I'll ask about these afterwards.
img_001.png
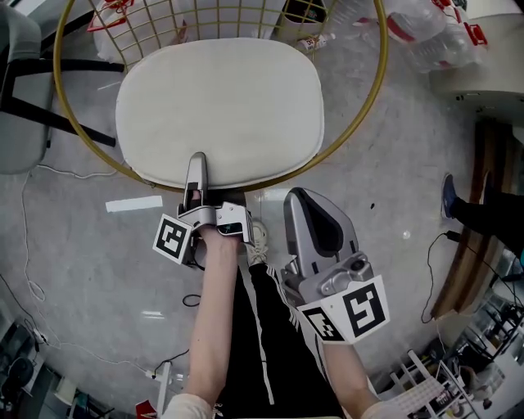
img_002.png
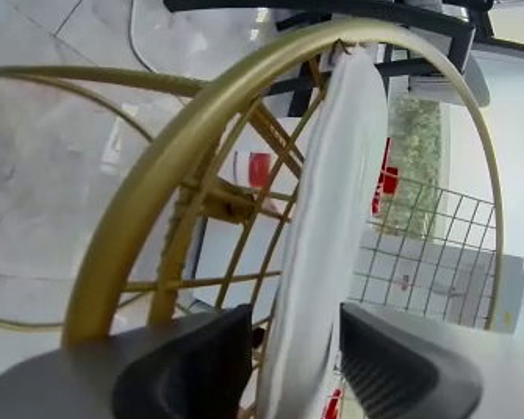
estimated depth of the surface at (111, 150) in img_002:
41 cm.
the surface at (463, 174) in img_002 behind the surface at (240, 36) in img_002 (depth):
29 cm.
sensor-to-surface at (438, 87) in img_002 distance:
37 cm.
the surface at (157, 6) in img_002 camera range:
39 cm.
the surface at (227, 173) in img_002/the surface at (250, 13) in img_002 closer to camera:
The surface at (227, 173) in img_002.
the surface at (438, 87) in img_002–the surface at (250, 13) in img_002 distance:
64 cm.
